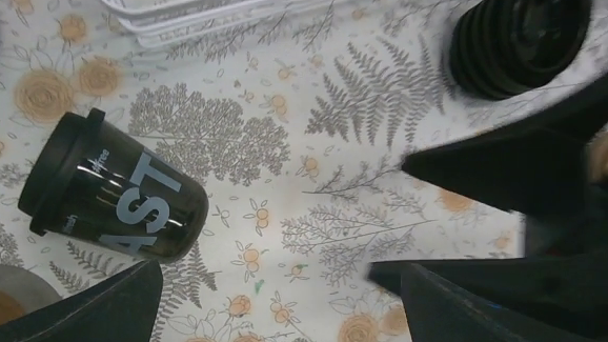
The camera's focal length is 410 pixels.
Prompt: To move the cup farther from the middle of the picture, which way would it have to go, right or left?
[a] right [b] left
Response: b

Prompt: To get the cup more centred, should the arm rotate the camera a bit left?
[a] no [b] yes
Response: b

